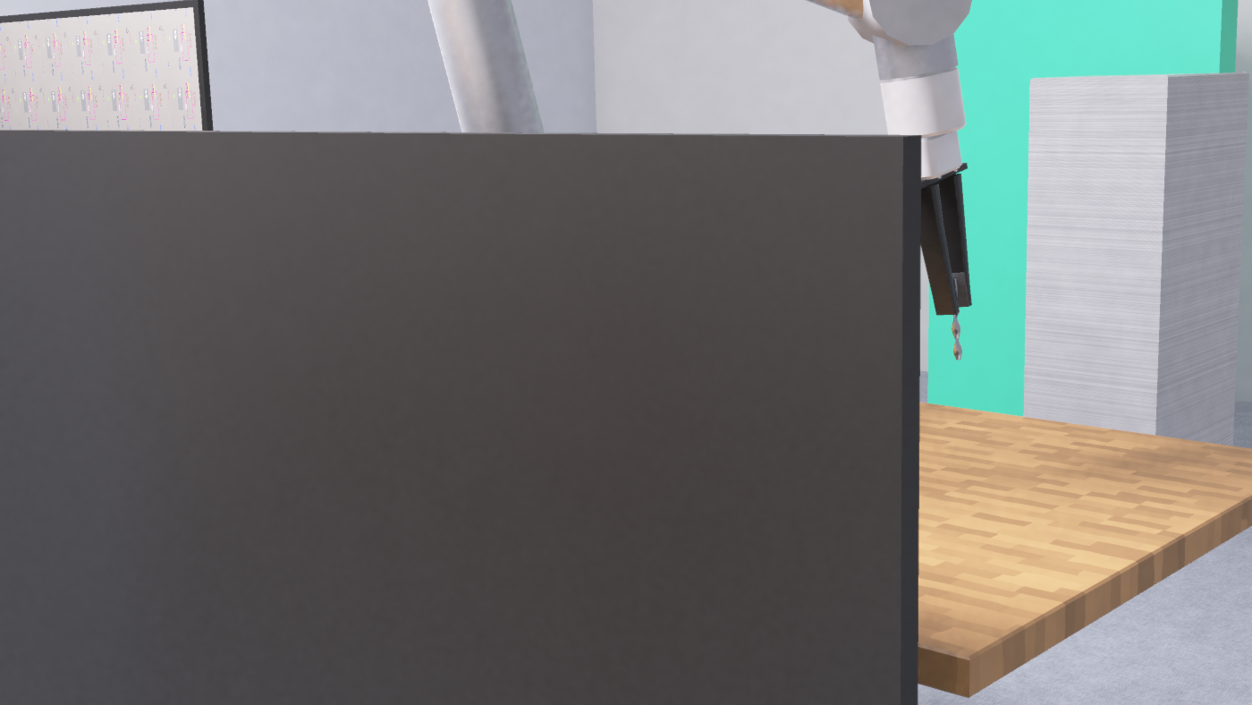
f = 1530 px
What's the camera depth reading for the surface at x=135, y=0 (metres)? Round it.
4.1 m.
What's the distance from my viewpoint to the surface at x=963, y=305 (metres)? Round it.
1.4 m.
The surface at x=175, y=46 and the surface at x=262, y=679: which one is nearer to the camera?
The surface at x=262, y=679.
What depth does the camera see the surface at x=974, y=539 at (metres)? Round it.
1.3 m.
which of the surface at x=943, y=531 and the surface at x=1037, y=202 does the camera see from farther away
The surface at x=1037, y=202.
Please estimate how far the surface at x=135, y=0 lies from the surface at x=943, y=531. (in metres) Round it.
3.4 m.
